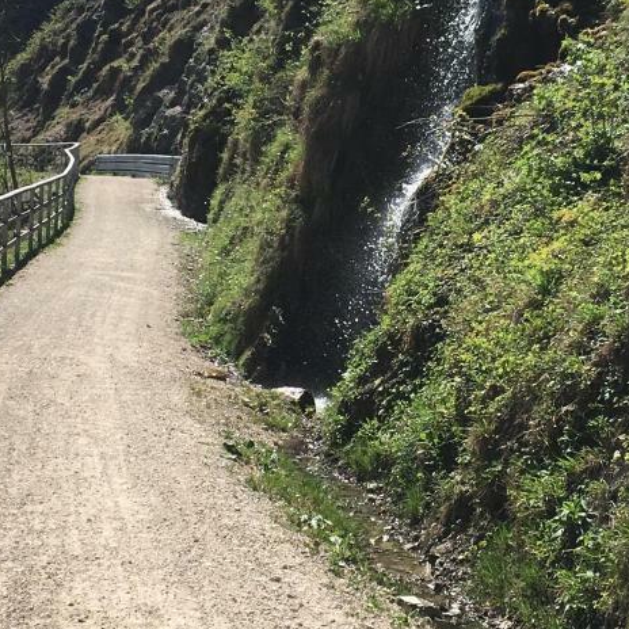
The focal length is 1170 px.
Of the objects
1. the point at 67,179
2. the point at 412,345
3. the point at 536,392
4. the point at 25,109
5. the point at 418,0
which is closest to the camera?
the point at 536,392

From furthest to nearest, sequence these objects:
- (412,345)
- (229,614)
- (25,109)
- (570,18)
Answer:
(25,109) → (570,18) → (412,345) → (229,614)

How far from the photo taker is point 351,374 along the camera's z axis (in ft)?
39.8

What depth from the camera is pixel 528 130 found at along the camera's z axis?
1270 cm

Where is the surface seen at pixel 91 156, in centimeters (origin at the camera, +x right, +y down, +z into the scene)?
(-945, -671, 4956)

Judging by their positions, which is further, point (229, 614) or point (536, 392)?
point (536, 392)

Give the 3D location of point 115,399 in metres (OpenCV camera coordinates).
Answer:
(-1.90, 0.80, 11.37)

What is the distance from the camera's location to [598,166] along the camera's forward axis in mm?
10996

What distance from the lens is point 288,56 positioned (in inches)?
1011

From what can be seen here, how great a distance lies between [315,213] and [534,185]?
5071 millimetres

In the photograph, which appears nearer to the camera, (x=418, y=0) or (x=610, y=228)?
(x=610, y=228)

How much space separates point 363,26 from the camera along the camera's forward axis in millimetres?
16969

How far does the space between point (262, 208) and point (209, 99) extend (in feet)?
50.2

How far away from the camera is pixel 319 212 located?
52.7ft

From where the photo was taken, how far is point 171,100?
47986 millimetres

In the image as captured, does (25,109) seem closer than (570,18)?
No

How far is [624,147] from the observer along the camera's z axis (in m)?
10.6

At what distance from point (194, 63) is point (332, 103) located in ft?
97.9

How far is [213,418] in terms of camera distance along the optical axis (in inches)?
451

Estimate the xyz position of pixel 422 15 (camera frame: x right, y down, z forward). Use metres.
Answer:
(1.56, -4.33, 16.60)

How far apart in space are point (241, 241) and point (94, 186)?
21143mm

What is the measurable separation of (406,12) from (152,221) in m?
15.6

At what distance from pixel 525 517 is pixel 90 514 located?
2873mm
